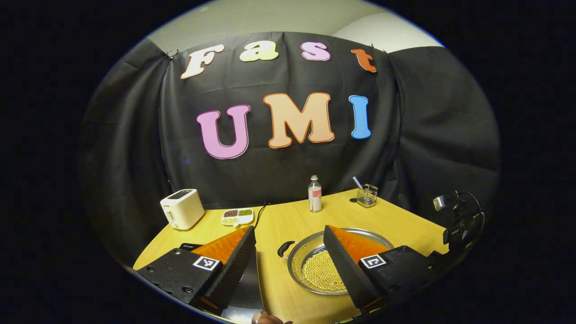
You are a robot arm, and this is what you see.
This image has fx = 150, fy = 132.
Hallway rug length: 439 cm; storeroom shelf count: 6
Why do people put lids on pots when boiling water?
A lid traps heat, so the water boils faster.
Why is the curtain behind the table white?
The curtain behind the table is actually black.
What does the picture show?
It shows a gripper above a wooden table with a pan and a few kitchen items, in front of a dark curtain with colorful lettering.
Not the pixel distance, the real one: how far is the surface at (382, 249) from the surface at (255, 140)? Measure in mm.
692 mm
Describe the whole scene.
A fisheye view shows a two-jawed gripper with orange inner surfaces reaching over a light wooden table. On the table are a white appliance that looks like a toaster, a small tray with compartments, a bottle, a glass container and a round metal pan holding small yellowish pieces. Behind it, colorful letters are fixed to a black curtain.
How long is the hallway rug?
The hallway rug is 439 cm long.
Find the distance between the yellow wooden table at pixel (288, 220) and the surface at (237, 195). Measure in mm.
352 mm
